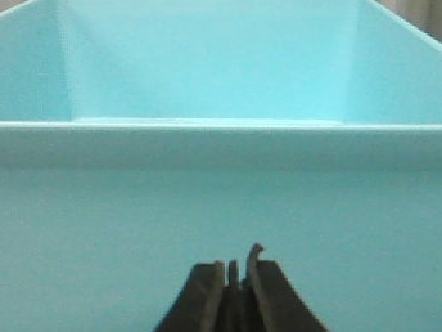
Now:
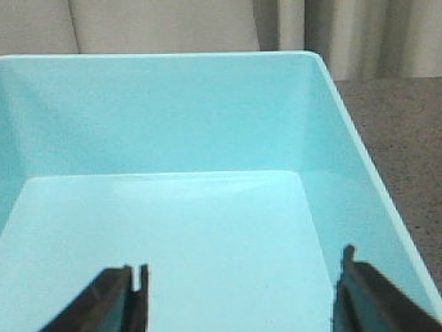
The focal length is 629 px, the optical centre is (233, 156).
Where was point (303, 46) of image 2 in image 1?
hidden
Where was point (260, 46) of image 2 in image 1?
hidden
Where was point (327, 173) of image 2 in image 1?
[376, 88]
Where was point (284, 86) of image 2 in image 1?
[331, 29]
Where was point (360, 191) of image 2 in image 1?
[416, 65]
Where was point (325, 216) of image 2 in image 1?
hidden
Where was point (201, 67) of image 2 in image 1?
[249, 6]
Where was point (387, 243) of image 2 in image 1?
out of view
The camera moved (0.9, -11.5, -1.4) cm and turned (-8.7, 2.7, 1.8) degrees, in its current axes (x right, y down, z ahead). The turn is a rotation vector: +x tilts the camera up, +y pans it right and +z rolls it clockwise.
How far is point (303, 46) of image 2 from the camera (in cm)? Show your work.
Same point in image 1: hidden, so can't triangulate
Estimated depth ≈ 69.0 cm
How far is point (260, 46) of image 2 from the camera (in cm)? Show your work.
Same point in image 1: hidden, so can't triangulate
Estimated depth ≈ 66.8 cm
